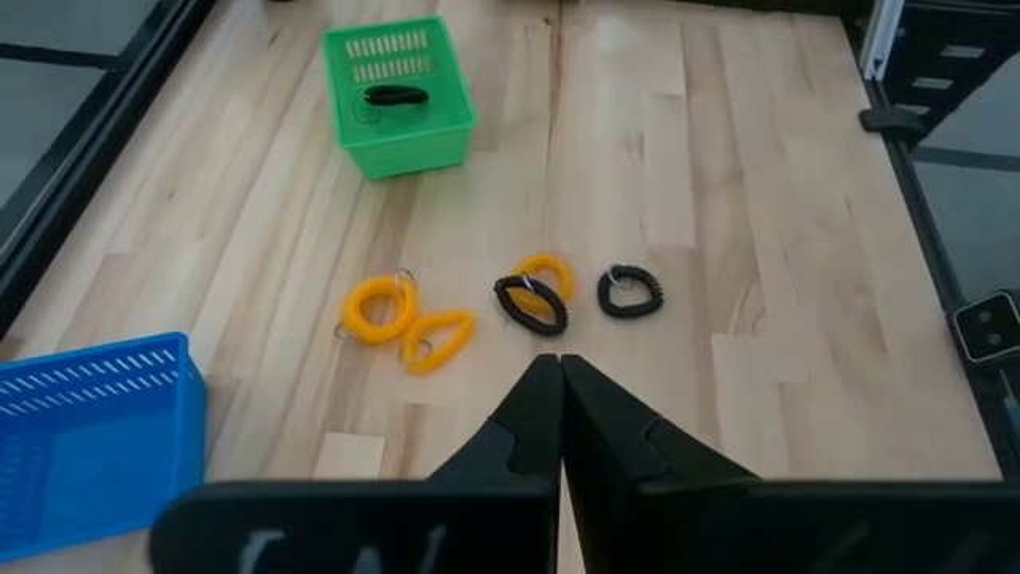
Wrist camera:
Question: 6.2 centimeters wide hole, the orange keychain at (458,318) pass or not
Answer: yep

